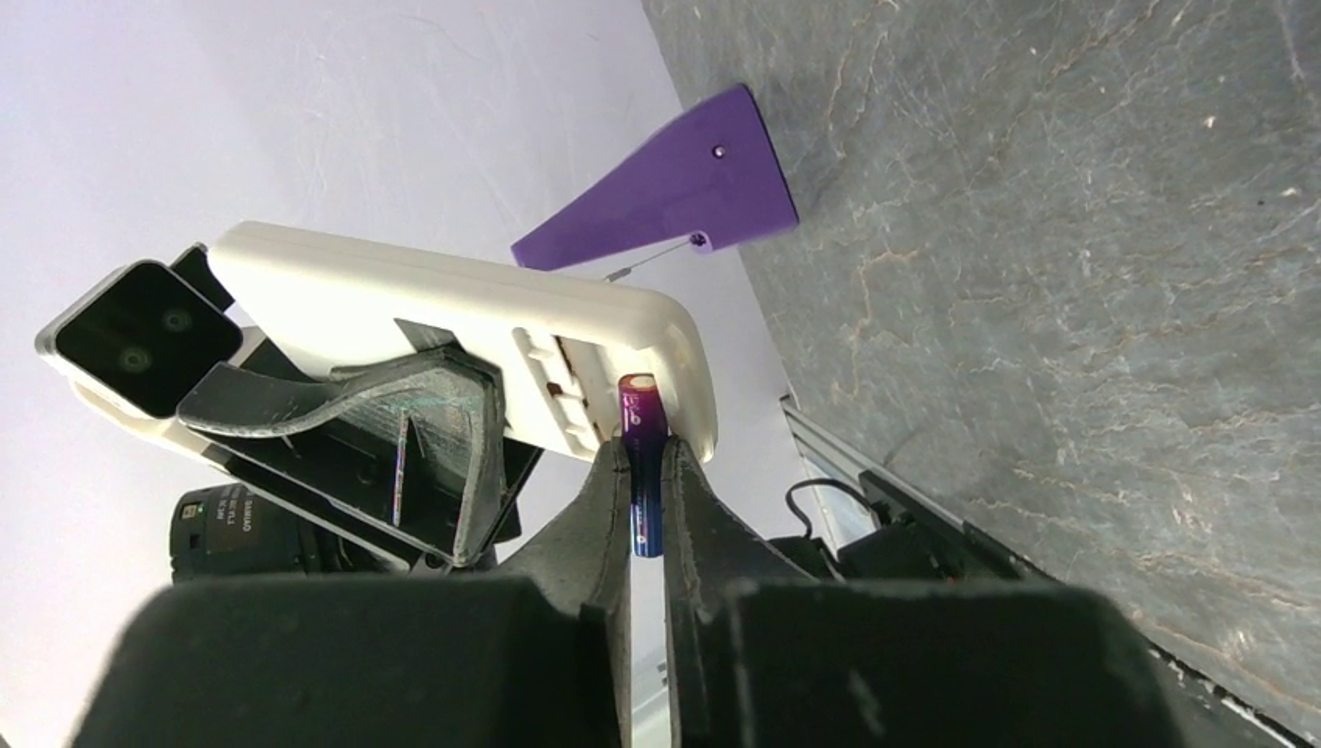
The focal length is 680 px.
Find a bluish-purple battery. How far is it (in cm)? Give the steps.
Pixel: (644, 421)
Edge pixels: (641, 374), (653, 557)
Size in the image = √((653 - 641)² + (557 - 374)²) = 183 px
True size ≈ 4.0 cm
Distance = focal length · true size / size in the image = 680 · 4.0 / 183 = 14.9 cm
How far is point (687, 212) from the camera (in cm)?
48.0
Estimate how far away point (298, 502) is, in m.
0.21
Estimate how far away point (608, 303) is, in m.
0.13
